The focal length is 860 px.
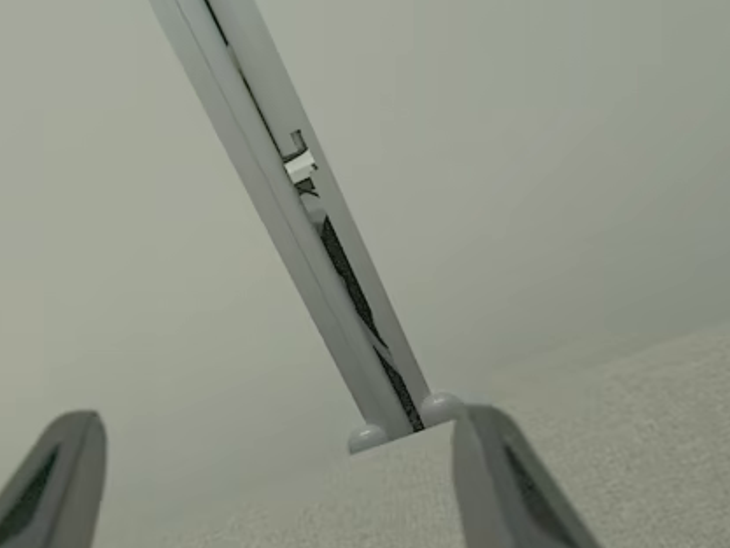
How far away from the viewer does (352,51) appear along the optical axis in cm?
64.7

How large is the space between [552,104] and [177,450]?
0.431 m

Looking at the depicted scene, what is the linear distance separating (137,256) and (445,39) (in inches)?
11.67

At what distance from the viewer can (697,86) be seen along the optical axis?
664 mm

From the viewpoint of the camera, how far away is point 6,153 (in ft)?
2.136

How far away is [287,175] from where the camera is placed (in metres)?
0.684

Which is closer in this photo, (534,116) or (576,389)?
(576,389)

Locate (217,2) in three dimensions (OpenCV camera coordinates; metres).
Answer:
(-0.112, -0.204, 0.633)

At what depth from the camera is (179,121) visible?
2.145 feet

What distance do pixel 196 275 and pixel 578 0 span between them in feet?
1.174

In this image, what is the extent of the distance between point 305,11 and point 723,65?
1.014 ft

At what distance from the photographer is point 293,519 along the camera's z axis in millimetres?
423

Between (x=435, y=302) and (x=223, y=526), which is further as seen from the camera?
(x=435, y=302)

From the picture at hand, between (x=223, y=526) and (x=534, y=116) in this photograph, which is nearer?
(x=223, y=526)

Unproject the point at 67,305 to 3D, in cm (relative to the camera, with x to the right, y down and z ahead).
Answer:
(-25.4, 2.6, 70.0)

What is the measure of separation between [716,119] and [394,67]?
9.60 inches

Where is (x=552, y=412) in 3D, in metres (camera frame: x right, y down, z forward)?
(0.087, 0.066, 0.421)

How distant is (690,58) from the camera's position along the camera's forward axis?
0.656 m

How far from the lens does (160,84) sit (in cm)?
64.2

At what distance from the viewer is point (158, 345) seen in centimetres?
71.8
